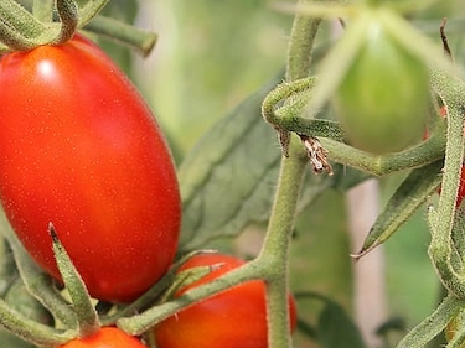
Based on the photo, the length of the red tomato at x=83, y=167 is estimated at 5.6 cm.
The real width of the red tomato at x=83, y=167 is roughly 3.6 cm.
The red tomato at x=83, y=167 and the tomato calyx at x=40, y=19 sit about 3.6 cm from each other.
